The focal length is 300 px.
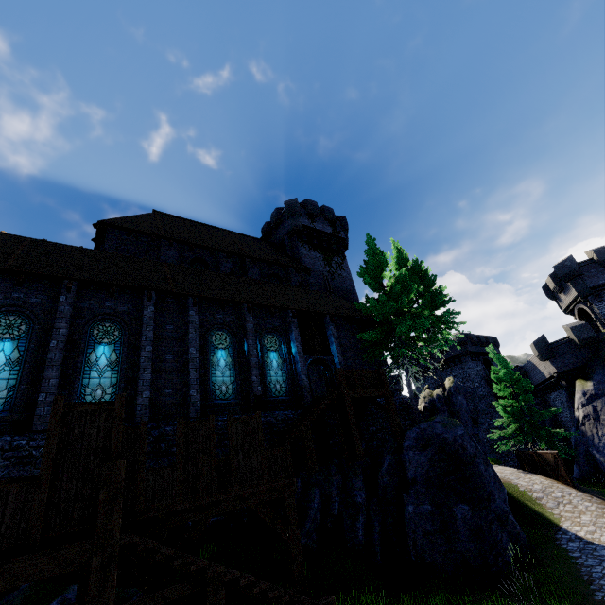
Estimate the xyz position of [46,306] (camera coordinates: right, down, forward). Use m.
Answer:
(-10.17, 0.17, 12.03)

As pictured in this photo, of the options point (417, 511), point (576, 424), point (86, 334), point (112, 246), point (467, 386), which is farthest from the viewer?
point (467, 386)

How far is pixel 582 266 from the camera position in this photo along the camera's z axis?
27438 mm

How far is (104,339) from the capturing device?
12.7 m

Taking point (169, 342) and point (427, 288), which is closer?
point (169, 342)

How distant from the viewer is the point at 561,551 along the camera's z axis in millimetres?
13453

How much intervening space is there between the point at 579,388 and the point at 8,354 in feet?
119

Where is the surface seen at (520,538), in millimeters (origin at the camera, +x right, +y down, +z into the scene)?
(9668, 10465, 13422)

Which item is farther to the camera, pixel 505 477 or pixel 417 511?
pixel 505 477

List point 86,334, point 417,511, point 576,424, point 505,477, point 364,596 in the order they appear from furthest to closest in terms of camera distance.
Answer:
point 576,424 → point 505,477 → point 417,511 → point 86,334 → point 364,596

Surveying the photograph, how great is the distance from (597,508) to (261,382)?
62.6 ft

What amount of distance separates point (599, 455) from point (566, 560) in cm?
1386

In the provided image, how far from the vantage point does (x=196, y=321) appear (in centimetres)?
1480

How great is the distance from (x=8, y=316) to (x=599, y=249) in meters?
40.9

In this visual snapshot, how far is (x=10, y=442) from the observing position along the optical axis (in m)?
9.38

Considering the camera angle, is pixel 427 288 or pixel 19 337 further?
pixel 427 288

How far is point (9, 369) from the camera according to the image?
1059cm

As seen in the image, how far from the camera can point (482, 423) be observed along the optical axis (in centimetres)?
3922

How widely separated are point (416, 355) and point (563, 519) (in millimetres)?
10869

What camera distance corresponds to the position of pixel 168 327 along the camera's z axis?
14.4 m

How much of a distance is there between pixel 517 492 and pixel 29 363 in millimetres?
26485

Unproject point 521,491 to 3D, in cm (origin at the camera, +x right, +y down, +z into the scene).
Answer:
(1397, 1204, 1931)

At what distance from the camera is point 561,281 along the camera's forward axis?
96.4 feet
